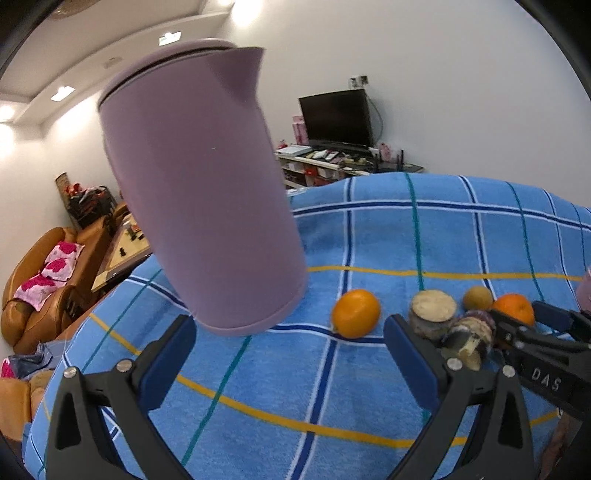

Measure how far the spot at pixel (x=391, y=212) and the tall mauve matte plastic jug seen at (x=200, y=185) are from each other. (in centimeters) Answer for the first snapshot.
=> 19.8
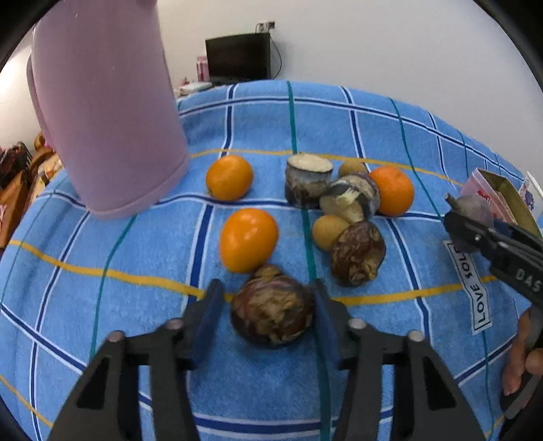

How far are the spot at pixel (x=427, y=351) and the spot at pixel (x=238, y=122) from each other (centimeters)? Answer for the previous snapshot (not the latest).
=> 15.5
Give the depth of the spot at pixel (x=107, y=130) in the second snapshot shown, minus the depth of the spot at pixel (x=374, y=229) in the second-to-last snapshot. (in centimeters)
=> -12.8
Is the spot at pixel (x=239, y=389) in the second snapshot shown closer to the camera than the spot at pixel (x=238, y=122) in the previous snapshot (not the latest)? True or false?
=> true
